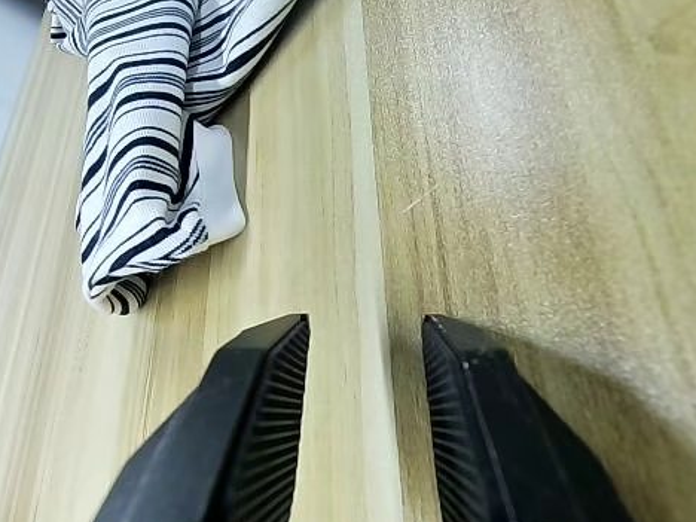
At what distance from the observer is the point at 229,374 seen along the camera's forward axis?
0.070m

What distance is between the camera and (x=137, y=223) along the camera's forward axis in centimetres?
20.0

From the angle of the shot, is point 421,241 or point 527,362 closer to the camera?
point 527,362

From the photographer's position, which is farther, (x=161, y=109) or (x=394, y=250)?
(x=161, y=109)

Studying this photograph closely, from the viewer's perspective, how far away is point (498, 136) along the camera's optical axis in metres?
0.116

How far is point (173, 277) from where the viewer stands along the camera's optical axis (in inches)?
9.16

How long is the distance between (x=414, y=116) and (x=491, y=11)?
0.035m

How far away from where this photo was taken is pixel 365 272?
0.137 m

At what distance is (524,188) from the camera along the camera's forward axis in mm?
106

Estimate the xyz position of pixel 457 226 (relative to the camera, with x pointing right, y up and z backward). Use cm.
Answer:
(2.9, 0.9, -11.7)

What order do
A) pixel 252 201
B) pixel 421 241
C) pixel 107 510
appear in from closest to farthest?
pixel 107 510, pixel 421 241, pixel 252 201

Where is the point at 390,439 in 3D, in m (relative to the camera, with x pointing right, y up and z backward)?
(0.011, -0.046, -0.111)

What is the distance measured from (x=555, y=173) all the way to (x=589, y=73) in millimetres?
25

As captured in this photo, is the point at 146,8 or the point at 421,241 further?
the point at 146,8

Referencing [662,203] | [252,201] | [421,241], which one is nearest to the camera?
[662,203]

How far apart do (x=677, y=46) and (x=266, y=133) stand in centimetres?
16.0

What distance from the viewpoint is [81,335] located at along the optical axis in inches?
11.17

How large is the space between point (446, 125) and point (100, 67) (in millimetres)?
187

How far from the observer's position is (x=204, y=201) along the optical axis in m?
0.201

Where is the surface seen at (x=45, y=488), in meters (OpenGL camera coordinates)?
(-0.166, -0.126, -0.249)

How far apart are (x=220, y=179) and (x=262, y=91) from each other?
50mm

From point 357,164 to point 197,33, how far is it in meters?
0.135

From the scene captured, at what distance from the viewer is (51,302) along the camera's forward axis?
1.114 feet
